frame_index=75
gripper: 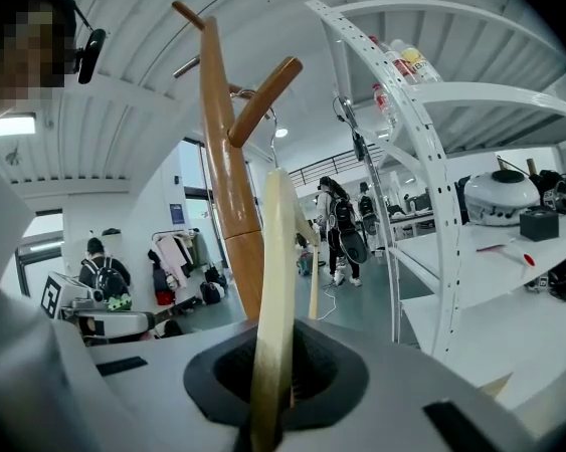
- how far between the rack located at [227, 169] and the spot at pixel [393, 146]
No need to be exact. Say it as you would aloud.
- fifty centimetres
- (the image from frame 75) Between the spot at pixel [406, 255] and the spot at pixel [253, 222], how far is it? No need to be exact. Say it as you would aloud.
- sixty-nine centimetres
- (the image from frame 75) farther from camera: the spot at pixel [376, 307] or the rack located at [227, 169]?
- the spot at pixel [376, 307]
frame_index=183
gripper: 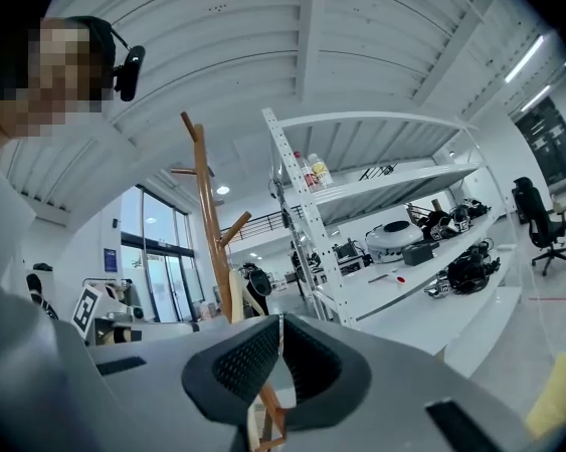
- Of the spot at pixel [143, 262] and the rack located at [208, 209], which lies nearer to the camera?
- the rack located at [208, 209]
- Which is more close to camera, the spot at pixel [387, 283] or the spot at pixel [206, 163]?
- the spot at pixel [206, 163]
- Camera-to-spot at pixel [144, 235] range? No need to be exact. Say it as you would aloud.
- two hundred ninety-eight centimetres
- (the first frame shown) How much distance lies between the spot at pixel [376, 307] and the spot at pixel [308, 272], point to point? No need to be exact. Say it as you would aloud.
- one hundred ninety-two centimetres
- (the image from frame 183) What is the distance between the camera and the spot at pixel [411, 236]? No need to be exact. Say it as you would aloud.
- seventy-five centimetres
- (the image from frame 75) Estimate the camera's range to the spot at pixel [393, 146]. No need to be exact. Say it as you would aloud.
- thirty-eight centimetres
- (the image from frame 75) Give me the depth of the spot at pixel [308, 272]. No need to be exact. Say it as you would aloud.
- three hundred eleven centimetres
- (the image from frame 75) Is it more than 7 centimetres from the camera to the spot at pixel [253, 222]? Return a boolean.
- true
